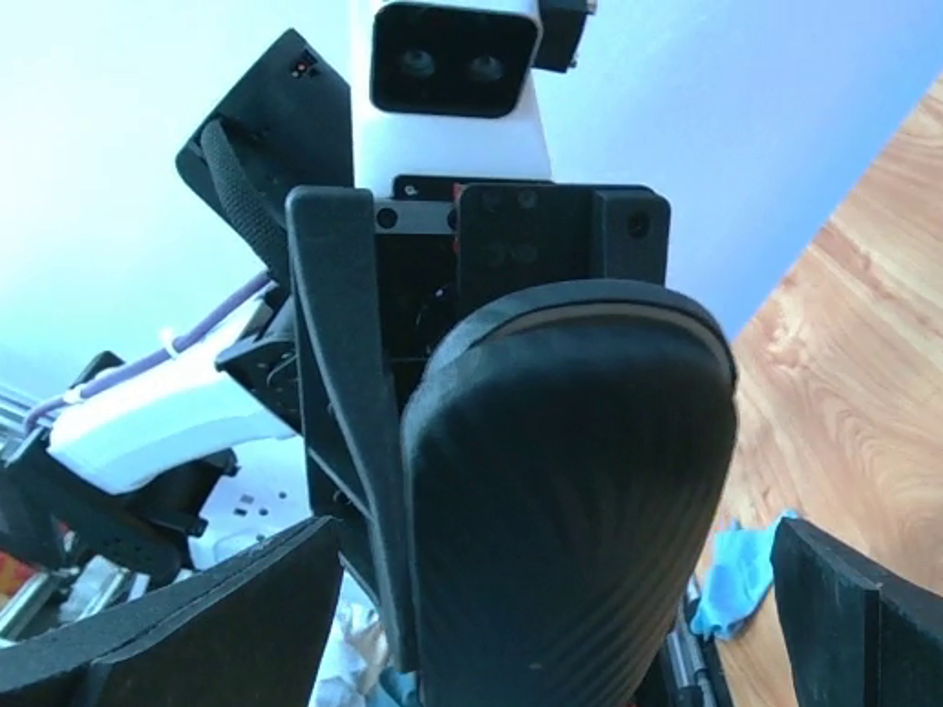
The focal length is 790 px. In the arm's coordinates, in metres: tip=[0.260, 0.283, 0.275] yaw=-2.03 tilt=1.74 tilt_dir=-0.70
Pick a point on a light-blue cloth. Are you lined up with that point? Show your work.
Light-blue cloth: at (739, 580)
Going straight down, the gripper lands at: (591, 558)
Offset right in the image ≈ -0.163 m (measured parallel to the ground, though from here the point appears right of the landing spot)
Offset up in the image ≈ 0.291 m (measured parallel to the ground, though from here the point appears below the landing spot)
Image right, in the arm's axes = (cos(yaw), sin(yaw)) = (cos(-2.03), sin(-2.03)) = (-0.443, -0.896)
Image up, in the arm's axes = (-sin(yaw), cos(yaw)) = (0.896, -0.443)
Move = offset right * image right + offset up * image up = -0.163 * (-0.443, -0.896) + 0.291 * (0.896, -0.443) = (0.333, 0.017) m
New position = tip + move = (0.260, 0.283) + (0.333, 0.017) = (0.593, 0.300) m
Length of the move = sqrt(0.333^2 + 0.017^2) = 0.333 m
Lined up (within 0.02 m)? 0.333 >= 0.02, so no
